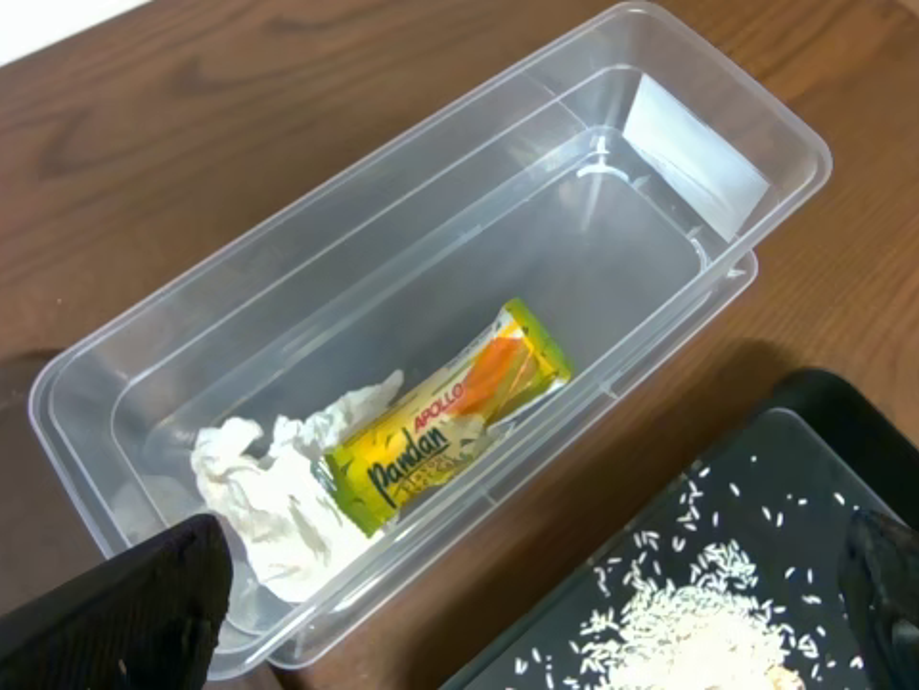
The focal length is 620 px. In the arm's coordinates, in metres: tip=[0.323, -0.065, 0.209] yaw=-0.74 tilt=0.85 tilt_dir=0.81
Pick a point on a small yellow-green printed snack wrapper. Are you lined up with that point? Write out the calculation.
Small yellow-green printed snack wrapper: pixel (424, 441)
Spot straight below the gripper: (511, 606)
Gap right in the image: about -0.043 m
Gap up in the image: about 0.073 m
Image right, in the arm's axes = (cos(yaw), sin(yaw)) = (cos(-0.74), sin(-0.74)) = (0.738, -0.674)
Image up, in the arm's axes = (-sin(yaw), cos(yaw)) = (0.674, 0.738)
Move = gap right * image right + gap up * image up = -0.043 * (0.738, -0.674) + 0.073 * (0.674, 0.738) = (0.017, 0.083) m
New position = tip + move = (0.323, -0.065) + (0.017, 0.083) = (0.340, 0.018) m
Length of the move = sqrt(0.017^2 + 0.083^2) = 0.085 m
Lined up (within 0.02 m)? 0.085 >= 0.02, so no
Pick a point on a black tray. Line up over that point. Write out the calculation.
Black tray: pixel (820, 460)
Spot straight below the gripper: (511, 606)
Gap right in the image: about 0.160 m
Gap up in the image: about 0.071 m
Image right, in the arm's axes = (cos(yaw), sin(yaw)) = (cos(-0.74), sin(-0.74)) = (0.738, -0.674)
Image up, in the arm's axes = (-sin(yaw), cos(yaw)) = (0.674, 0.738)
Move = gap right * image right + gap up * image up = 0.160 * (0.738, -0.674) + 0.071 * (0.674, 0.738) = (0.166, -0.055) m
New position = tip + move = (0.323, -0.065) + (0.166, -0.055) = (0.489, -0.120) m
Length of the move = sqrt(0.166^2 + (-0.055)^2) = 0.175 m
Lined up to begin with (within 0.02 m)? 0.175 >= 0.02, so no
